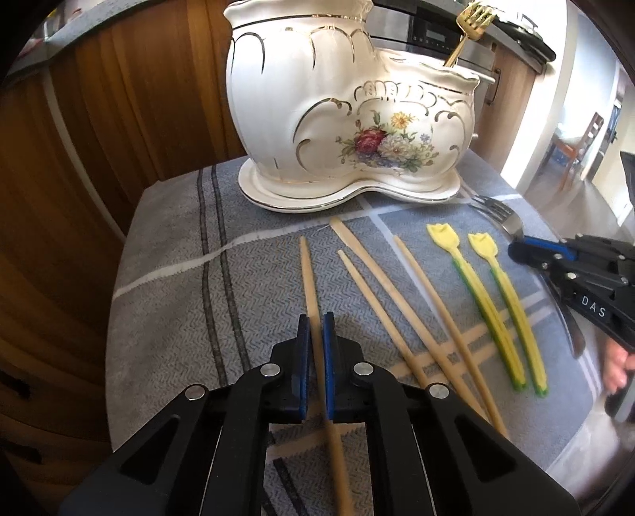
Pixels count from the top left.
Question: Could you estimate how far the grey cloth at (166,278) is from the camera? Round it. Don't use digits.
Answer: six inches

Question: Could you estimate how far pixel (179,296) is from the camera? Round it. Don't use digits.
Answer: five inches

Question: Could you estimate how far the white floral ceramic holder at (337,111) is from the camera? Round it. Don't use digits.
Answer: four inches

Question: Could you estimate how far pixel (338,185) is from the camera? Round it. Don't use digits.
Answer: six inches

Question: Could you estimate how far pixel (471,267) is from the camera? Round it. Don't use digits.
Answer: six inches

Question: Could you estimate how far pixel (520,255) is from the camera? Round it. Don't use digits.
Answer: six inches

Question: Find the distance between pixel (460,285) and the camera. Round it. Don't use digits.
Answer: six inches

